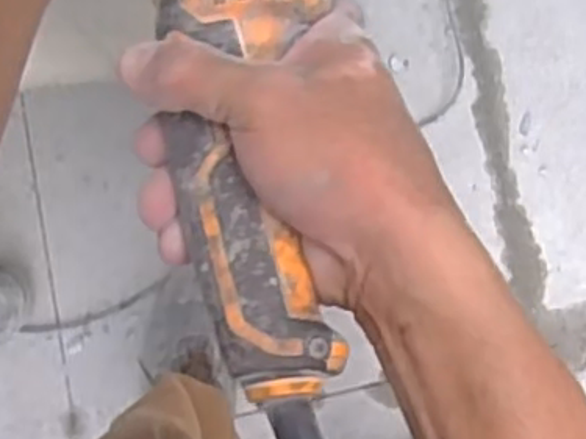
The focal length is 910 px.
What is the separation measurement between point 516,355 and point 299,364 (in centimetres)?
6.8

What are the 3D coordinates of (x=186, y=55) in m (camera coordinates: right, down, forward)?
(-0.032, -0.052, 0.295)

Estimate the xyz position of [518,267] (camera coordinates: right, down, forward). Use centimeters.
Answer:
(30.9, 6.8, 122.1)

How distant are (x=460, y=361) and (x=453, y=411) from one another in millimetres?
16

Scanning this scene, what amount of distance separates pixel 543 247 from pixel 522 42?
284 millimetres

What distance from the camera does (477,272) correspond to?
10.87 inches

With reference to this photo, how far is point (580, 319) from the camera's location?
1205 mm

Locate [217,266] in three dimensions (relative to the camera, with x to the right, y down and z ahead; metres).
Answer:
(-0.022, 0.014, 0.298)

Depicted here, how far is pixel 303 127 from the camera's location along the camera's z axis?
28.1 centimetres

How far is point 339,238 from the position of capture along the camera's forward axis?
289mm

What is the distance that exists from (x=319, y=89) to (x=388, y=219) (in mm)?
47

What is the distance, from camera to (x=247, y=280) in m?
0.296

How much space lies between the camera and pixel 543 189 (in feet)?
3.963

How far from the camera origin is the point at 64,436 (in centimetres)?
118.5

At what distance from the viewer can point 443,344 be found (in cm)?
27.9

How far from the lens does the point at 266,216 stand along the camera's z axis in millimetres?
302
